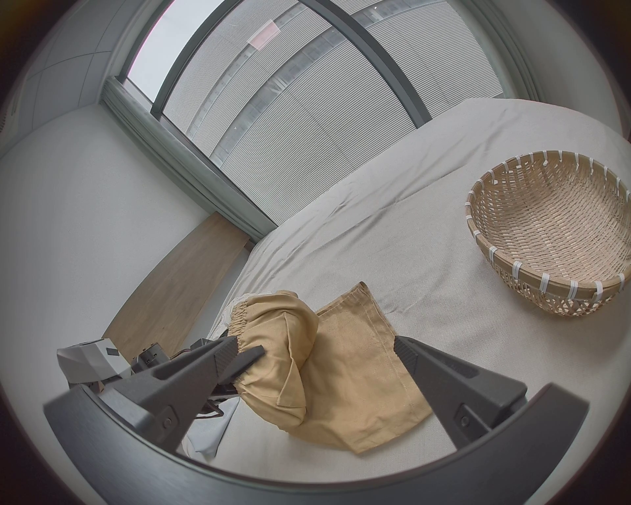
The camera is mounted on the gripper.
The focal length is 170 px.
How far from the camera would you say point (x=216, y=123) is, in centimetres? 101.6 cm
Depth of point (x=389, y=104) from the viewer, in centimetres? 82.0 cm
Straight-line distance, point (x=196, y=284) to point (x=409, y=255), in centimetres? 116.5 cm
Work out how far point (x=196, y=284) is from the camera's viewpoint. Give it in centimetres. 95.1 cm
